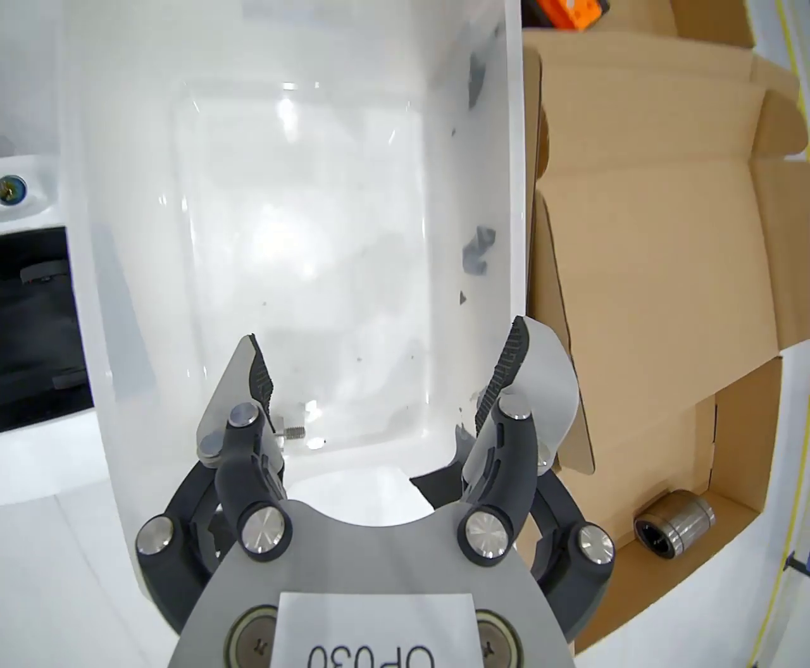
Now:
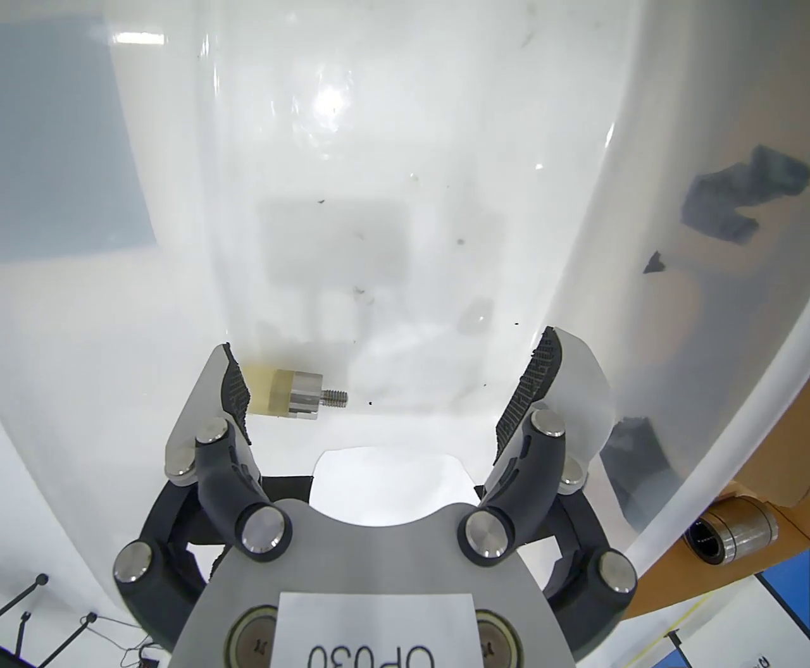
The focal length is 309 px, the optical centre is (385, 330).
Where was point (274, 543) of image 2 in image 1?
on the gripper
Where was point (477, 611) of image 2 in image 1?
on the gripper
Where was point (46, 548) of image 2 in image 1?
out of view
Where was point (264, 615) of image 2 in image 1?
on the gripper
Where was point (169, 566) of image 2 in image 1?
on the gripper
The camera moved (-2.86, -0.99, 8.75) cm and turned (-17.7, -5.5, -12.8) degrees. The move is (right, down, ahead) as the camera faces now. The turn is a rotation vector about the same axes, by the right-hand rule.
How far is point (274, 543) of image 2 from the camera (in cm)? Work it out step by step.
In image 1: it moves with the camera, so can't triangulate
Estimated depth ≈ 5.6 cm
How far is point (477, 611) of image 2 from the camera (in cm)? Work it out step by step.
In image 1: it moves with the camera, so can't triangulate
Estimated depth ≈ 5.1 cm
